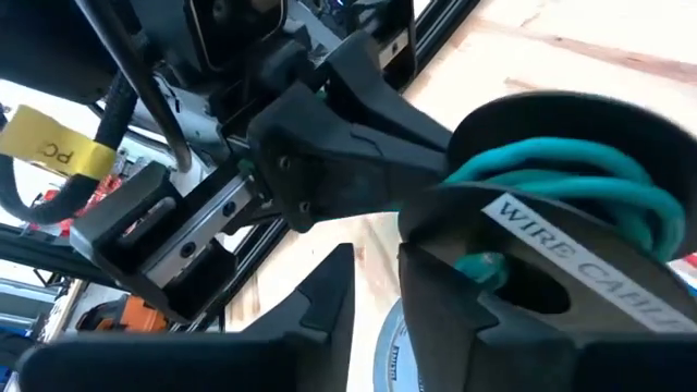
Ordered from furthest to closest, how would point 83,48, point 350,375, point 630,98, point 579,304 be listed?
point 350,375 → point 630,98 → point 83,48 → point 579,304

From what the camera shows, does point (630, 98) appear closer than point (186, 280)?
No

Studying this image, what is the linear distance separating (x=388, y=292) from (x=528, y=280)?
0.278 m

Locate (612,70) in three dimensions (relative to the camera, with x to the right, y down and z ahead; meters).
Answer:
(0.207, -0.096, 0.272)

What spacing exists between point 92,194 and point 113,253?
0.019 m

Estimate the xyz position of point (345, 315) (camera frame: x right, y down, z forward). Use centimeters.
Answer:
(0.0, 2.7, 7.8)

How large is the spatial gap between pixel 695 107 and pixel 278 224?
1.546 ft

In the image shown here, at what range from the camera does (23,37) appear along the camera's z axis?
12.7 centimetres

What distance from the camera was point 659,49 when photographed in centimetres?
25.3

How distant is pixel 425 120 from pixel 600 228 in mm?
73

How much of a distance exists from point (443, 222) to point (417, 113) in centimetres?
5.4

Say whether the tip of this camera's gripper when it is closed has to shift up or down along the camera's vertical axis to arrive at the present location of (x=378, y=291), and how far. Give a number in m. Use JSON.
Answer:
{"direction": "down", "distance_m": 0.081}

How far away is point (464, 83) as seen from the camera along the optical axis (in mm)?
397

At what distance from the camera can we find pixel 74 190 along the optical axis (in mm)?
104

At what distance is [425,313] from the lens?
0.279 feet

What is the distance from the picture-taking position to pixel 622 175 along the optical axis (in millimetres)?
76

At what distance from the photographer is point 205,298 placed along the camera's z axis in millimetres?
136

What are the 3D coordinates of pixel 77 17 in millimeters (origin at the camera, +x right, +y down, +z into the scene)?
(-106, -69, 137)

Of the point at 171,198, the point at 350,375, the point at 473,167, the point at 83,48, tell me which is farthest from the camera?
the point at 350,375

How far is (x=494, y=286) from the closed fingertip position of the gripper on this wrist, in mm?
35

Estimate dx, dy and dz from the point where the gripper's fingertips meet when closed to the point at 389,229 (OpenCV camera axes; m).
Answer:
(0.035, 0.020, 0.274)

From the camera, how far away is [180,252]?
11.8 cm

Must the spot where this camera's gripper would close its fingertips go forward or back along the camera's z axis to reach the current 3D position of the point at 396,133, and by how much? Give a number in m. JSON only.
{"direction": "forward", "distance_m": 0.020}

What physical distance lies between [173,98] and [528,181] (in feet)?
0.475

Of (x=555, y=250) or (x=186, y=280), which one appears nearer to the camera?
(x=555, y=250)

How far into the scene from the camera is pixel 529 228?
7.4cm

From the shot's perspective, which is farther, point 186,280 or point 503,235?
point 186,280
